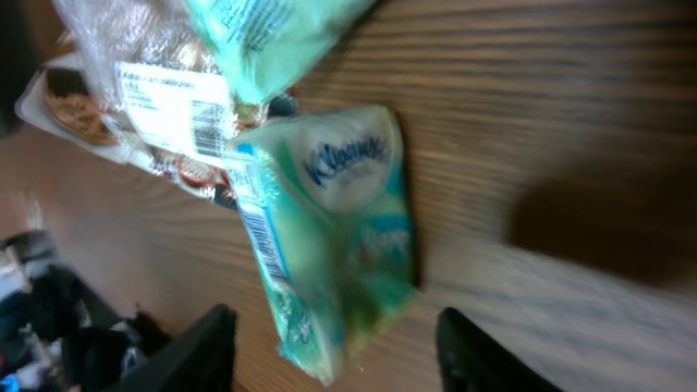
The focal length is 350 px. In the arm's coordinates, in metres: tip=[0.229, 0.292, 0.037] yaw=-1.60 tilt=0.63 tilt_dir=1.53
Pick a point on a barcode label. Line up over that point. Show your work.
Barcode label: at (130, 98)
Going straight down, the gripper lands at: (394, 274)
Gap right in the image ≈ -0.119 m
Gap up in the image ≈ 0.047 m
Image right, in the arm's axes = (cos(yaw), sin(yaw)) = (cos(-1.60), sin(-1.60)) = (-0.029, -1.000)
Image up, in the arm's axes = (-sin(yaw), cos(yaw)) = (1.000, -0.029)
Move = gap right × image right + gap up × image up = -0.119 × (-0.029, -1.000) + 0.047 × (1.000, -0.029) = (0.050, 0.118) m
Goal = tip + move = (0.229, 0.292) + (0.050, 0.118) = (0.279, 0.410) m
Length of the move = √(0.050² + 0.118²) = 0.128 m
Lined up before the move (within 0.02 m)? 0.128 ≥ 0.02, so no
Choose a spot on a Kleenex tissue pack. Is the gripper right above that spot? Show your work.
Kleenex tissue pack: at (339, 235)
Going straight down, the gripper lands at: (394, 274)
Gap right in the image ≈ -0.011 m
Gap up in the image ≈ 0.019 m
Image right, in the arm's axes = (cos(yaw), sin(yaw)) = (cos(-1.60), sin(-1.60)) = (-0.029, -1.000)
Image up, in the arm's axes = (-sin(yaw), cos(yaw)) = (1.000, -0.029)
Move = gap right × image right + gap up × image up = -0.011 × (-0.029, -1.000) + 0.019 × (1.000, -0.029) = (0.019, 0.010) m
Goal = tip + move = (0.229, 0.292) + (0.019, 0.010) = (0.248, 0.302) m
Length of the move = √(0.019² + 0.010²) = 0.021 m
Lined up (within 0.02 m)? 0.021 ≥ 0.02, so no
